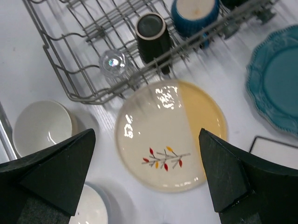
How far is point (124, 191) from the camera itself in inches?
13.86

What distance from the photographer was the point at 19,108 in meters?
0.41

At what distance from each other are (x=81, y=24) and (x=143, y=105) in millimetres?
234

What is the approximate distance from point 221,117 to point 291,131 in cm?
11.5

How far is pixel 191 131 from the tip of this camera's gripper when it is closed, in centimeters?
21.1

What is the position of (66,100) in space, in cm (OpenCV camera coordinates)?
(-18.4, -2.3, 39.2)

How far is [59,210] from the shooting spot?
3.77 inches

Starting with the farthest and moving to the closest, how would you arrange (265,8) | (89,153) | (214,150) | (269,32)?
1. (269,32)
2. (265,8)
3. (89,153)
4. (214,150)

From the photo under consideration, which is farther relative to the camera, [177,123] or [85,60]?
[85,60]

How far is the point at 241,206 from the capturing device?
0.08 metres

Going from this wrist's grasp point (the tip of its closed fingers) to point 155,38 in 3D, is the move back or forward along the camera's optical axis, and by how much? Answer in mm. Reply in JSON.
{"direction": "forward", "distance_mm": 140}

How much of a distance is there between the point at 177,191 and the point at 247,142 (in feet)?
0.51

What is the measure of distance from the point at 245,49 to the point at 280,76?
0.08m

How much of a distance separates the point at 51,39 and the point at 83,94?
15.2cm

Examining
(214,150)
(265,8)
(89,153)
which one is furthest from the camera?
(265,8)

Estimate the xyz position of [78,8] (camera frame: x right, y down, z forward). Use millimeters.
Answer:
(-169, -233, 415)

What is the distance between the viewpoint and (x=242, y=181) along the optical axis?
0.08 meters

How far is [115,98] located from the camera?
37.7 cm

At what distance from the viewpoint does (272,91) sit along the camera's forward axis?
0.33 m

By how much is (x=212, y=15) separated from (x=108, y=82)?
0.23 metres

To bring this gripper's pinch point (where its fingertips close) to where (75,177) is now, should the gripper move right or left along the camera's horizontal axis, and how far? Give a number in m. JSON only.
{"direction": "left", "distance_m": 0.043}

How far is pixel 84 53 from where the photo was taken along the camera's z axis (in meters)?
0.40

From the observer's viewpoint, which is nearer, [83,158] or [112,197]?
[83,158]

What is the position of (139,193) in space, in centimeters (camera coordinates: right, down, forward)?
(-2.6, 15.7, 34.8)

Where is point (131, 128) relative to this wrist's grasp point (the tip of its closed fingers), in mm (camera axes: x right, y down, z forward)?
(-37, 15, 210)

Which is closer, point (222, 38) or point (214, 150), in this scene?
point (214, 150)

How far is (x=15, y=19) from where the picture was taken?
0.44m
